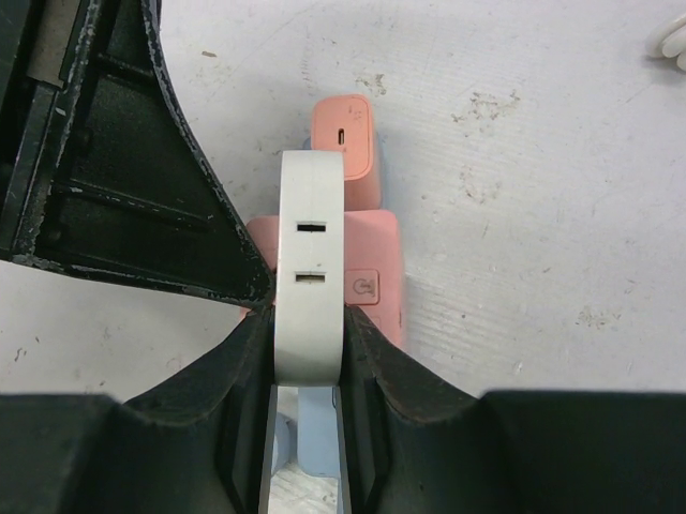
distance the surface at (60,360) and the surface at (38,179)
Measure in centimeters.
Best guess: 20.6 cm.

Assess if the surface at (60,360) is at a larger distance from the camera than the surface at (38,179). Reply YES or NO.
YES

Which is closest to the camera between the surface at (313,166) and the surface at (507,380)?
Closer: the surface at (313,166)

